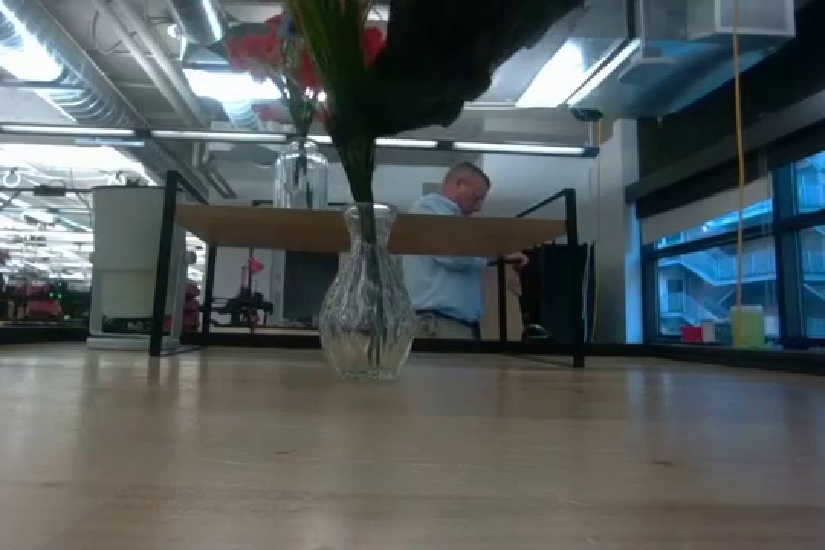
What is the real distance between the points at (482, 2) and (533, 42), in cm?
11.9
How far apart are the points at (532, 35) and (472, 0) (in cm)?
10.2
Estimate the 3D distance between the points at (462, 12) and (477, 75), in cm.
9.8
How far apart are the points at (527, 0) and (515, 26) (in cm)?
1.4
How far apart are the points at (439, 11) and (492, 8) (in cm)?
4.8
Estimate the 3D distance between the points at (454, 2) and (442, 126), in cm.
15.7
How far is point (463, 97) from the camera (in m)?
0.36
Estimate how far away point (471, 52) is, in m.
0.24
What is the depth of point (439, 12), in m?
0.26
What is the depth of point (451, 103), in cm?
37.7
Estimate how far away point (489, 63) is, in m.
0.28
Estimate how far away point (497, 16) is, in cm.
21.4
